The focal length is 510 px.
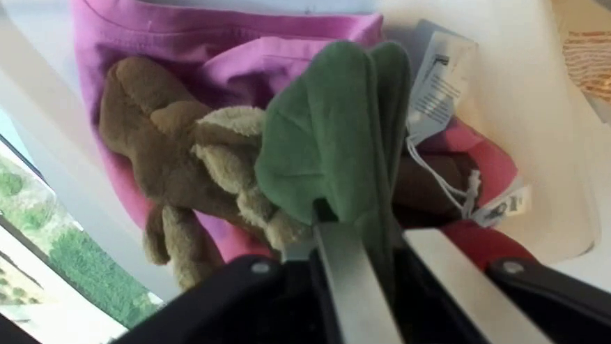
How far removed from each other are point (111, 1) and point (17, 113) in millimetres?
94

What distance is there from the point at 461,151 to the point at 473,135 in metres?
0.010

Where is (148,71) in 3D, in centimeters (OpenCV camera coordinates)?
(-7.2, -4.6, 22.8)

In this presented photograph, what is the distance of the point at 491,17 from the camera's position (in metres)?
0.239

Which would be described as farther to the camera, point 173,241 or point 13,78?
point 13,78

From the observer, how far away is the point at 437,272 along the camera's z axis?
0.379 ft

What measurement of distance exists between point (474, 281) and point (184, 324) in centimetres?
6.1

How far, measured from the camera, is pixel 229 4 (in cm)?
23.9

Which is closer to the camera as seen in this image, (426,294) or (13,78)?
(426,294)

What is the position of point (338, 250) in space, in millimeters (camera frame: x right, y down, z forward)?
(8, 19, 124)

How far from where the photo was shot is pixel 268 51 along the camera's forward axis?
23.3cm

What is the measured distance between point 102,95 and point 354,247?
0.171 meters

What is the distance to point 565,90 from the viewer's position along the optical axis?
0.863 feet

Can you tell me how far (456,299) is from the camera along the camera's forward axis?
0.106 m

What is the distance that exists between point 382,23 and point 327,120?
0.377 ft

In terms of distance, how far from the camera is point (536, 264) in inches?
5.03

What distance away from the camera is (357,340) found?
8.8cm

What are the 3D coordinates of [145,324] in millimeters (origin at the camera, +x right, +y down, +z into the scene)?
(-30, 28, 93)

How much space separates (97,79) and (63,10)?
3.8 cm

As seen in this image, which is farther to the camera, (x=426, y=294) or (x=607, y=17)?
(x=607, y=17)

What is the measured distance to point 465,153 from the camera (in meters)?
0.262

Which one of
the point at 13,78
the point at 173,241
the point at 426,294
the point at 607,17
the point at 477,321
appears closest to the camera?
the point at 477,321

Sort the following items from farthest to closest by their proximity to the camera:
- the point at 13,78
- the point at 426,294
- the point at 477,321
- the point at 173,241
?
the point at 13,78 → the point at 173,241 → the point at 426,294 → the point at 477,321
